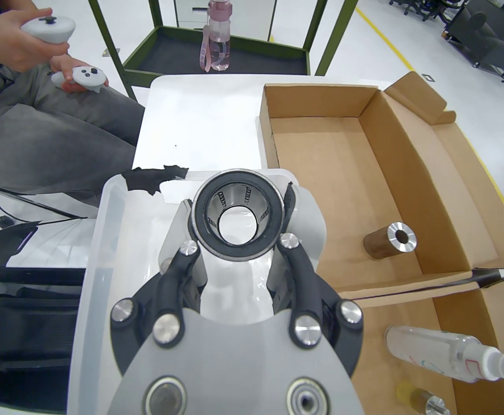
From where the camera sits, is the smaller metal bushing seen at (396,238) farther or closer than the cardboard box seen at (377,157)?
Closer
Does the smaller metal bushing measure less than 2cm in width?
No
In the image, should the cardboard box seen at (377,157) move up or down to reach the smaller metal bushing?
Down
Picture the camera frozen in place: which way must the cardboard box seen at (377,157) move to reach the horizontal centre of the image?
Left
